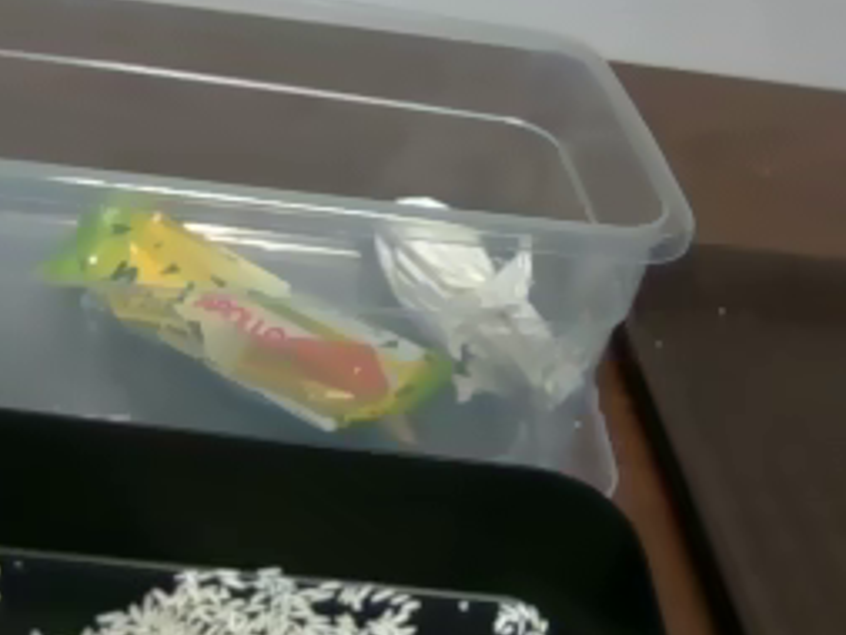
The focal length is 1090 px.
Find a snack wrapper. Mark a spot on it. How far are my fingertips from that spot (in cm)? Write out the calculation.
Where the fingertips would meet: at (395, 599), depth ≈ 9.5 cm
Snack wrapper: at (349, 375), depth ≈ 29.2 cm
Forward = object depth − fingertip depth = 29.2 − 9.5 = 19.7 cm
Right of the fingertips ≈ -1.4 cm
Down from the fingertips ≈ 0.9 cm
Distance = √(forward² + right² + down²) = √(19.7² + (-1.4)² + 0.9²) = 19.8 cm
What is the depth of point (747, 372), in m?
0.402
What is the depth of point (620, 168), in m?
0.319
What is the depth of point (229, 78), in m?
0.371
